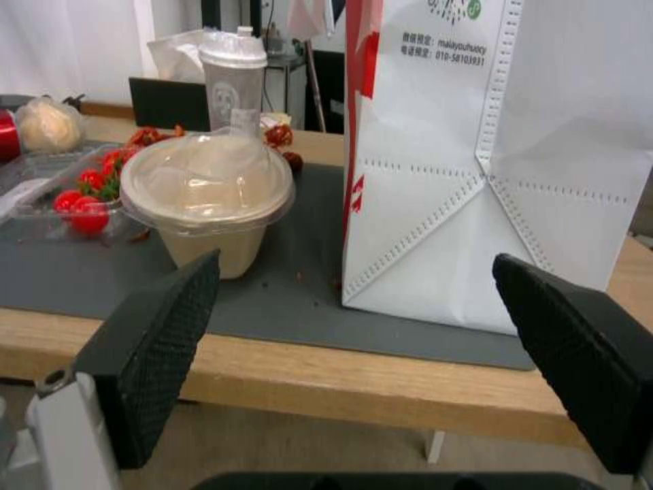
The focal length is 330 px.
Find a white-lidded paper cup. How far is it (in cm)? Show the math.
Location: (232, 78)
Edge pixels: (205, 85), (263, 76)
Size in pixels = √((263 − 205)² + (85 − 76)²) = 59 px
Real size ≈ 7.6 cm
Depth = focal length × real size ÷ size in pixels = 330 × 7.6 ÷ 59 = 42.5 cm
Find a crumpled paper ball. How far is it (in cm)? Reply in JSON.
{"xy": [45, 124], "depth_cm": 53.1}
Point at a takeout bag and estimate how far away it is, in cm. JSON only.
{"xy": [490, 156], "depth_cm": 23.7}
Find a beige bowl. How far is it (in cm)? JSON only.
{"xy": [207, 197], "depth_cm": 27.8}
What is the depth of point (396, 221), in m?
0.258
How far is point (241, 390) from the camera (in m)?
0.231
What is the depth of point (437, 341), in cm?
26.8
